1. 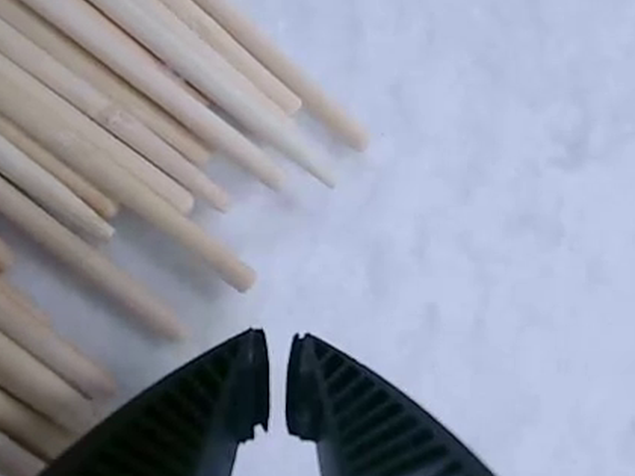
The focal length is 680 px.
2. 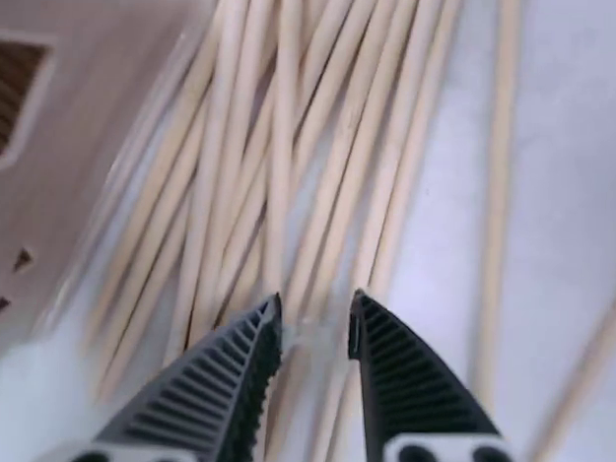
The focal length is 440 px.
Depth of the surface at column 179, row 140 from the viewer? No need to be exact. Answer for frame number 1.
143 mm
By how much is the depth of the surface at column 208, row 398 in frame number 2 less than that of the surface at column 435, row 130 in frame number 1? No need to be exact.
81 mm
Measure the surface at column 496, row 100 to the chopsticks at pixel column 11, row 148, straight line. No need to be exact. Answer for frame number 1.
117 mm
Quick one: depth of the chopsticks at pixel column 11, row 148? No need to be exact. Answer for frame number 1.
131 mm
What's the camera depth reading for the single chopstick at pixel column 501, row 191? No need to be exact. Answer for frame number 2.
127 mm
